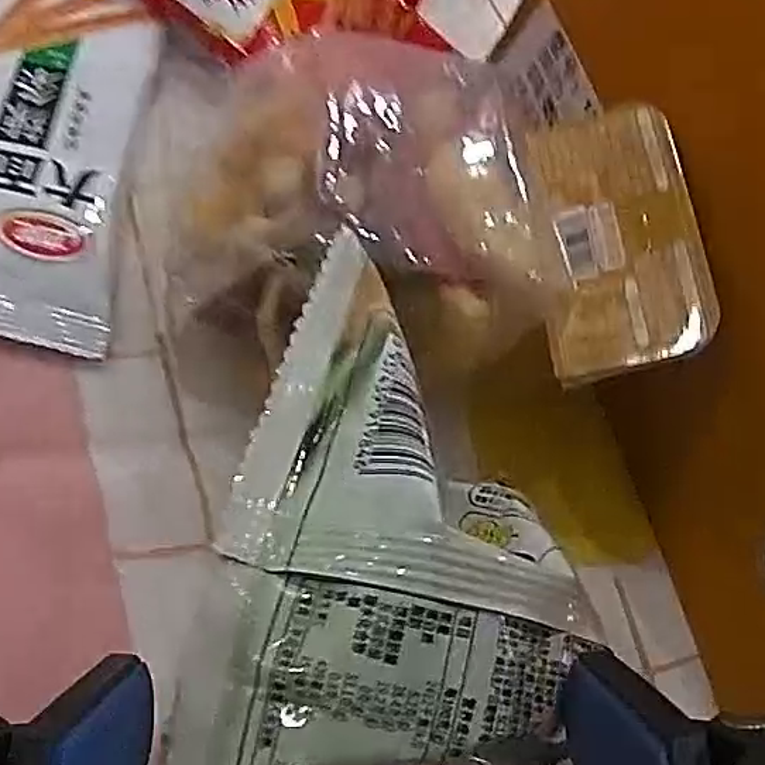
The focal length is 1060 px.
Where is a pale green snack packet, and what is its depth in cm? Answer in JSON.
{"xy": [388, 618], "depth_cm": 15.1}
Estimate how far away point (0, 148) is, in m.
0.237
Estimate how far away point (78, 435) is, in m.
0.221
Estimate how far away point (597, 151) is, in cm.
24.8
